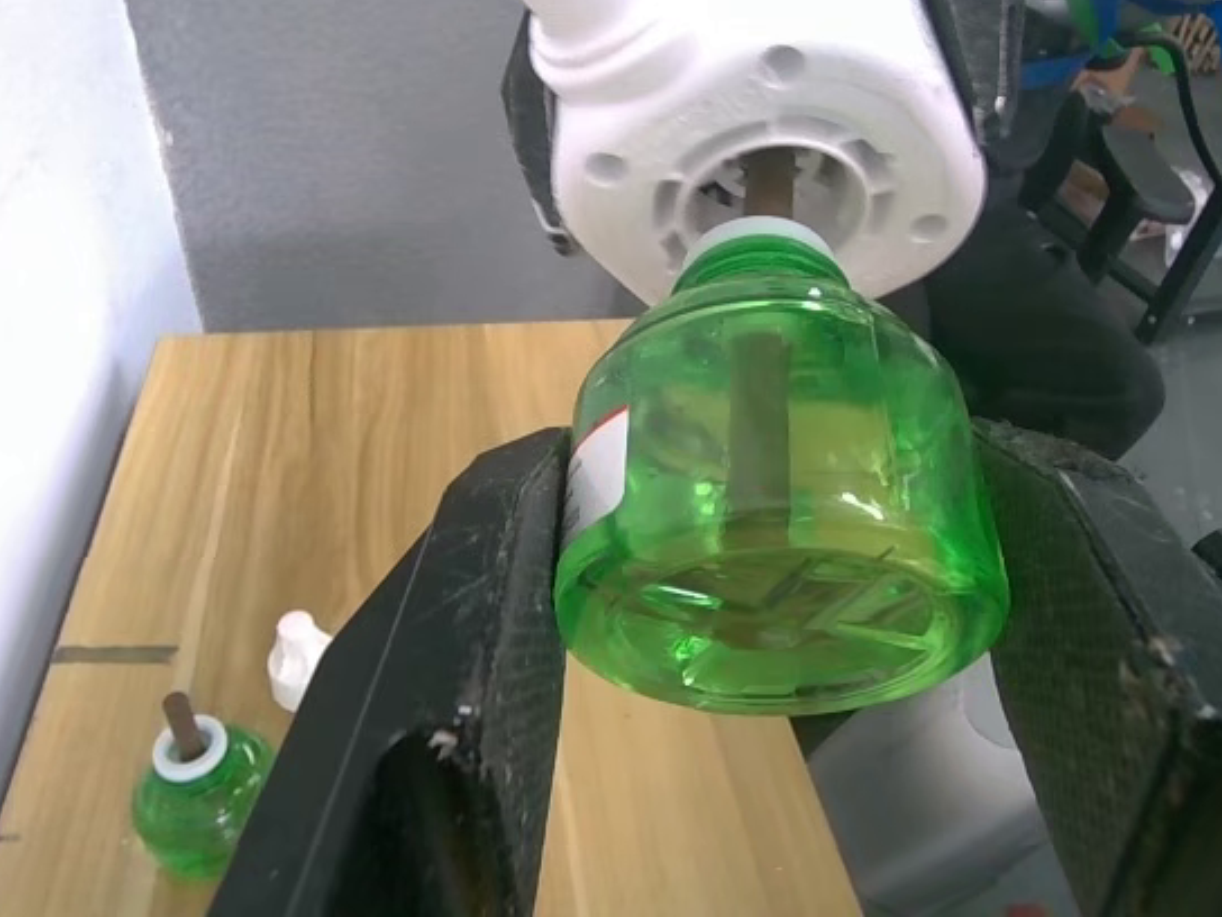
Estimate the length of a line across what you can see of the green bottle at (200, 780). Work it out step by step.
Actual span ≈ 4.7 cm
Edges: (163, 864), (225, 727)
Span in the image = √((225 - 163)² + (864 - 727)²) = 150 px
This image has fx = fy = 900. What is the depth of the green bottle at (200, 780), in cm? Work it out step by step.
Depth = focal length · actual span / span in the image = 900 · 4.7 / 150 = 28.2 cm
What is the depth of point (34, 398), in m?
0.40
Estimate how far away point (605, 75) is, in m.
0.10
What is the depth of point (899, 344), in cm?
8.5
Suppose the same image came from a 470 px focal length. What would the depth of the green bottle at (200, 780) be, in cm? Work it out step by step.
Depth = focal length · actual span / span in the image = 470 · 4.7 / 150 = 14.7 cm
